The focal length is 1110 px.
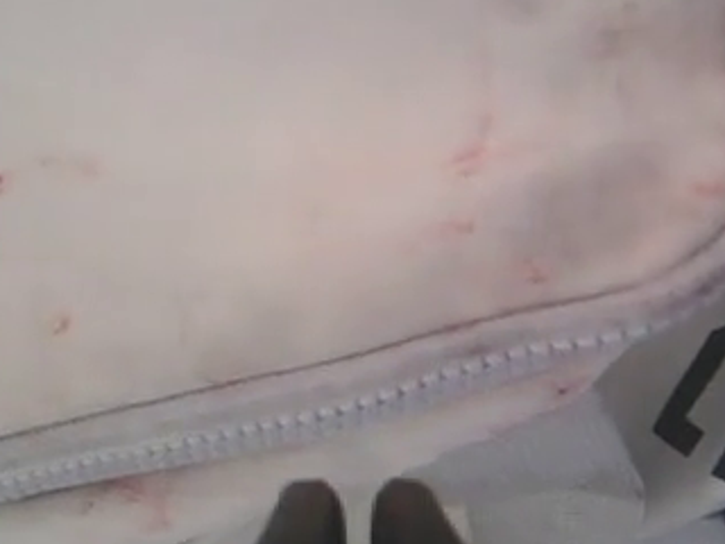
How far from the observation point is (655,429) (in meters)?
0.239

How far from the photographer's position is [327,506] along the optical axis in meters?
0.111

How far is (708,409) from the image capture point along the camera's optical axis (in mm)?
235

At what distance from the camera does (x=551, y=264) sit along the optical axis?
5.31 inches

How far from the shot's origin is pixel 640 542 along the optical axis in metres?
0.258

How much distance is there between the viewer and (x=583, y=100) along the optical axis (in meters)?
0.133

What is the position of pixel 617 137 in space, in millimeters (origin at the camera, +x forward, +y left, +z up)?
(132, -30, 16)

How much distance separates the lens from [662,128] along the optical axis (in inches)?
5.10

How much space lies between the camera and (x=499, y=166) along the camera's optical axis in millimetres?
137

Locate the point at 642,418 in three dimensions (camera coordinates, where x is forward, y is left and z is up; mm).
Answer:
(239, -59, -31)

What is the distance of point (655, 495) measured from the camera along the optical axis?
0.793 feet
